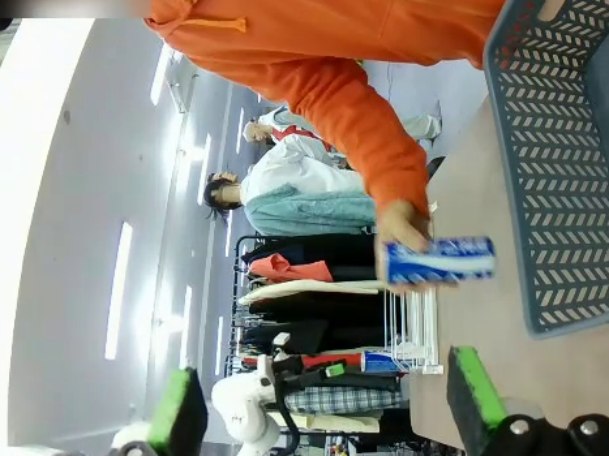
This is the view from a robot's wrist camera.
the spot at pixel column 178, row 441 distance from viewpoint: 13cm
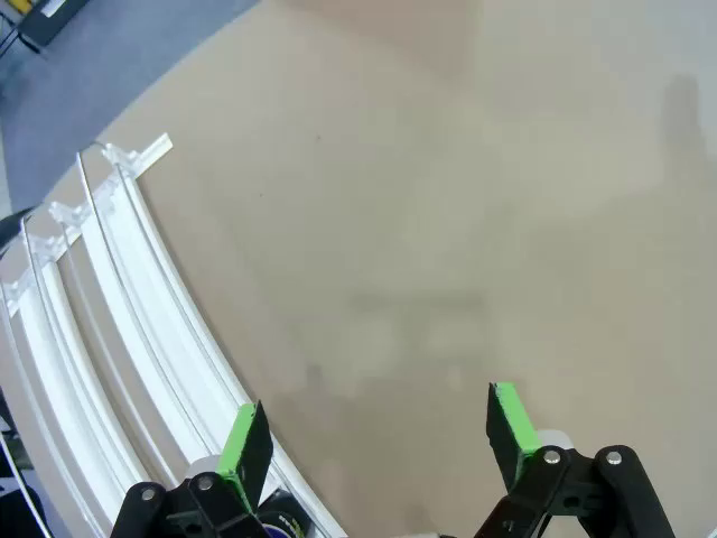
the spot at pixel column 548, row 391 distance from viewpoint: 23cm
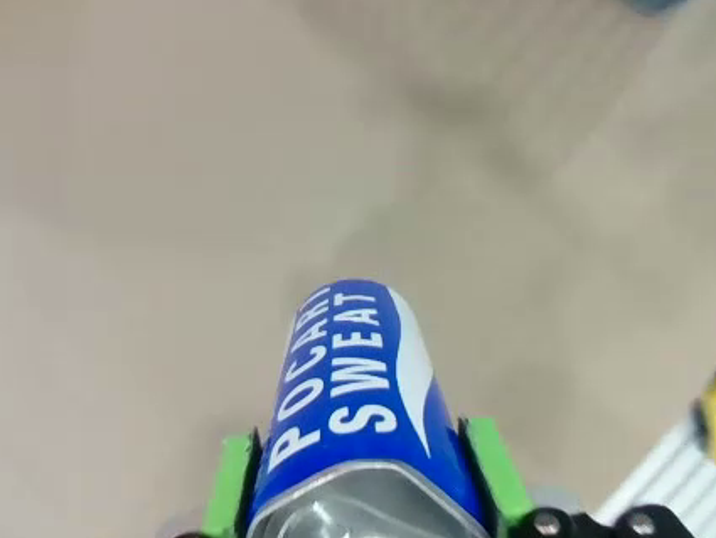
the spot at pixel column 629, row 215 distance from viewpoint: 35cm
